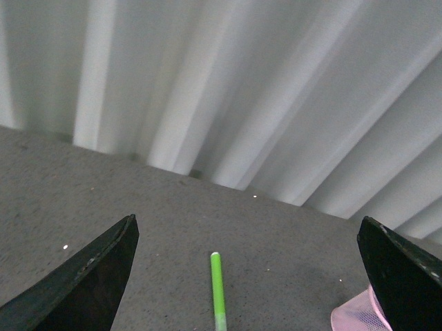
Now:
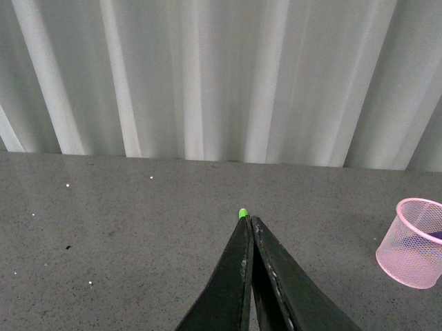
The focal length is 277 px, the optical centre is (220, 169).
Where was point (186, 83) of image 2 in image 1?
[181, 87]
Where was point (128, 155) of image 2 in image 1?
[76, 142]
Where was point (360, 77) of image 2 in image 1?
[353, 137]
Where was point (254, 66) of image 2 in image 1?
[262, 93]
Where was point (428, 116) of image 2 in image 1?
[386, 183]
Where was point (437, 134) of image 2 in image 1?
[384, 196]
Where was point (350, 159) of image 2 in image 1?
[308, 199]
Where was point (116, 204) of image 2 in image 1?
[62, 222]
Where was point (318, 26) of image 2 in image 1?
[336, 75]
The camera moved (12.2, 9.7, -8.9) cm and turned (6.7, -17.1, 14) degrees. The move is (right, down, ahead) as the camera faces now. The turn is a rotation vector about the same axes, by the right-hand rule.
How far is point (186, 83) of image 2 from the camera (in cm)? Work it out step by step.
Match in image 1: (181, 87)
Lens distortion: small
With the camera's turn undone = (181, 87) rotated by (-6.7, 17.1, -14) degrees = (249, 123)
Disparity in x = 249 − 186 = 63 px
Pixels from centre = 249 − 220 = 29 px
Depth = (focal length × move right − pixels from centre × move ahead) ÷ disparity = (277 × 12.2 − 29 × (-8.9)) ÷ 63 = (3379.4 − (-258.1)) ÷ 63 = 3637.5 ÷ 63 = 57.7 cm
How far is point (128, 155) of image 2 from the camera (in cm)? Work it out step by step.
Match in image 1: (76, 142)
Lens distortion: small
With the camera's turn undone = (76, 142) rotated by (-6.7, 17.1, -14) degrees = (170, 198)
Disparity in y = 198 − 155 = 43 px
Pixels from centre = 198 − 169 = 29 px
Depth = (focal length × move down − pixels from centre × move ahead) ÷ disparity = (277 × 9.7 − 29 × (-8.9)) ÷ 43 = (2686.9 − (-258.1)) ÷ 43 = 2945 ÷ 43 = 68.5 cm
